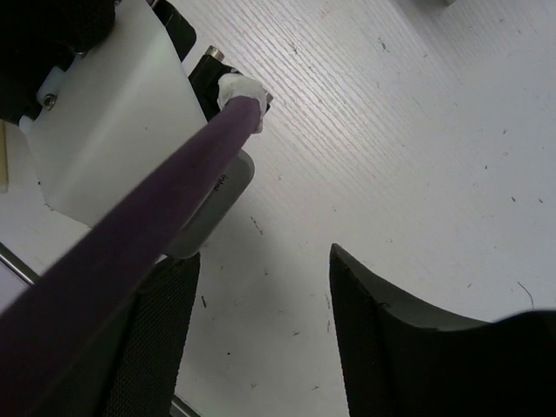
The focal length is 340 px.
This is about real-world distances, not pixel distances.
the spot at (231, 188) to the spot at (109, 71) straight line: 46 millimetres
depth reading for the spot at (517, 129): 249 millimetres
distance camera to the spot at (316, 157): 246 millimetres
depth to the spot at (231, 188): 103 millimetres
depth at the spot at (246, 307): 260 millimetres
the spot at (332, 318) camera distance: 265 millimetres
